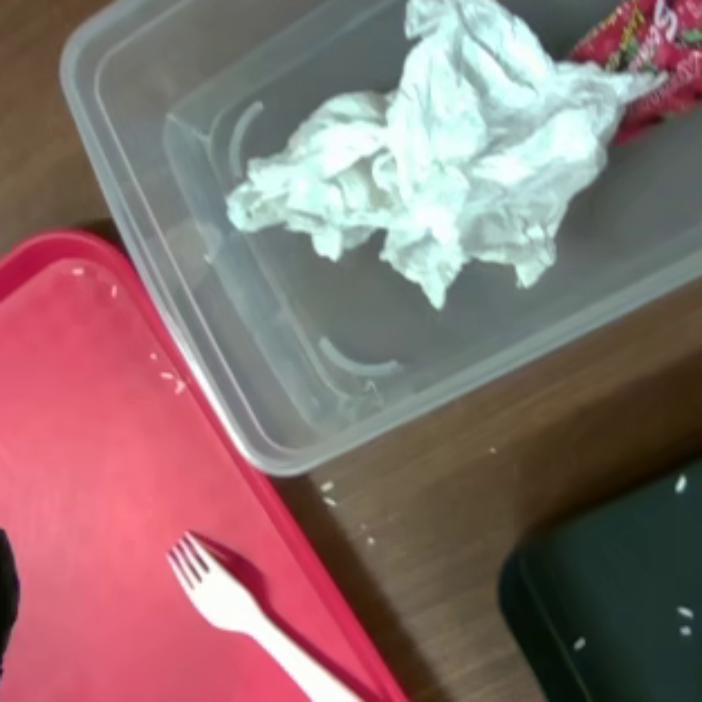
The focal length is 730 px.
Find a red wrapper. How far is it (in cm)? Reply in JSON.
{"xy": [667, 32], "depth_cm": 30.7}
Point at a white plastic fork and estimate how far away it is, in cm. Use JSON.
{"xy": [218, 593], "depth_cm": 35.6}
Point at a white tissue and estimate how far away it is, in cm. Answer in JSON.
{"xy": [447, 162], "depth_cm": 30.4}
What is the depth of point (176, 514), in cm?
36.6
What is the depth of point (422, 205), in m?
0.301
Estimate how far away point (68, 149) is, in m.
0.385
